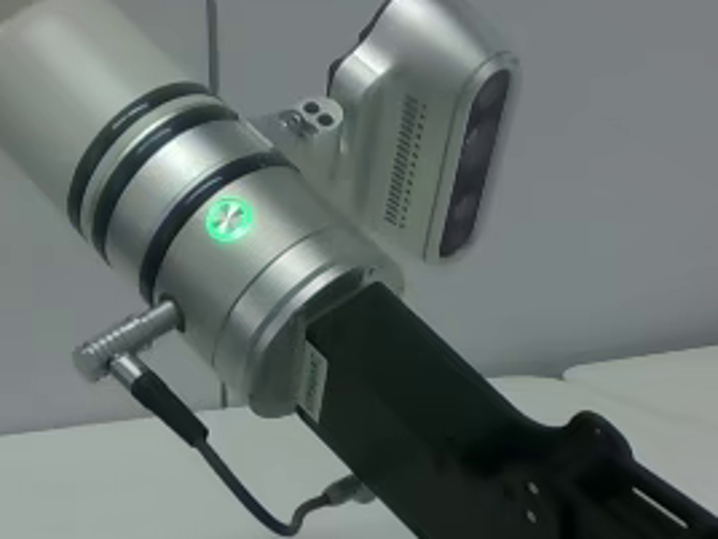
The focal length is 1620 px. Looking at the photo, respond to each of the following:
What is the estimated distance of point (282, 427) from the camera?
87.0 cm

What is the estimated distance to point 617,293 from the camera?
1034mm

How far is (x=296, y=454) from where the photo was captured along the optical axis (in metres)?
0.82

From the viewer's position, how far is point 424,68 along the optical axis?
0.55 meters

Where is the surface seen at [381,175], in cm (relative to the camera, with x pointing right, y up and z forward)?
(0.8, 3.3, 57.5)

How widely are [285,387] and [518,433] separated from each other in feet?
0.27

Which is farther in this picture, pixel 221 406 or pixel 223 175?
pixel 221 406

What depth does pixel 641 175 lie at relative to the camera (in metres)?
1.03

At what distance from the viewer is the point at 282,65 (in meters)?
0.91

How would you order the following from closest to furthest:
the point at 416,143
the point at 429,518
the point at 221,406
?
1. the point at 429,518
2. the point at 416,143
3. the point at 221,406

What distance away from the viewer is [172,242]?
499mm

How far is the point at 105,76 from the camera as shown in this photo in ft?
1.70

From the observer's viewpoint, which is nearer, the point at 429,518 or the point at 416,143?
the point at 429,518

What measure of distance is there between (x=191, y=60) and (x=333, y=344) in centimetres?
43.3

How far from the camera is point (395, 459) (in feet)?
1.52

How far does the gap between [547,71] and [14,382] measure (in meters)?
0.37

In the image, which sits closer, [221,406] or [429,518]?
[429,518]

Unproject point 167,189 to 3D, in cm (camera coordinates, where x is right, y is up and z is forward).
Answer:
(-5.9, 2.5, 50.1)

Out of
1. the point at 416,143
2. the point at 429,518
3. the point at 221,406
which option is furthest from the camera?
the point at 221,406

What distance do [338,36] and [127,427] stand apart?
0.25 meters

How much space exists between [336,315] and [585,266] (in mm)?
555

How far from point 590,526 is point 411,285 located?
55.3 centimetres

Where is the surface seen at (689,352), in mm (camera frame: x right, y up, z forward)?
(208, -53, 1040)
